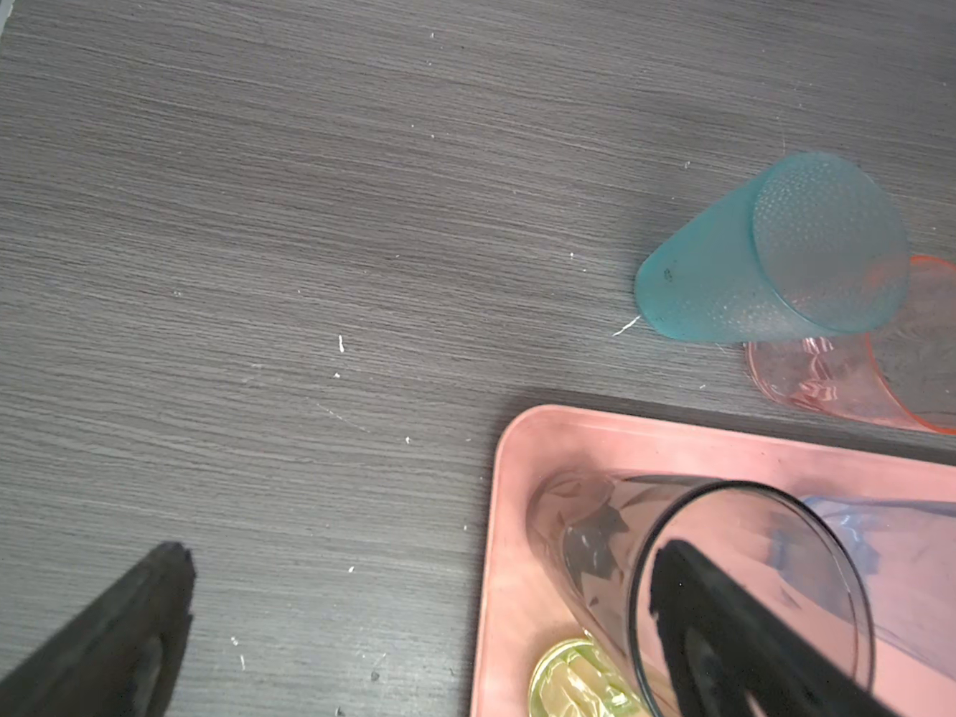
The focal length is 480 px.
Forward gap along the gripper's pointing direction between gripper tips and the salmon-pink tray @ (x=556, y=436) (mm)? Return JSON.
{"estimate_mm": 166}

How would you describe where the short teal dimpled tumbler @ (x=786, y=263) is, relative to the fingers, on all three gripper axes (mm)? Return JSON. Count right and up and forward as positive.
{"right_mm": 163, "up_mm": 5, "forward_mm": 131}

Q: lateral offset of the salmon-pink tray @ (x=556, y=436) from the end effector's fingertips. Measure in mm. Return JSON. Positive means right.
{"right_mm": 88}

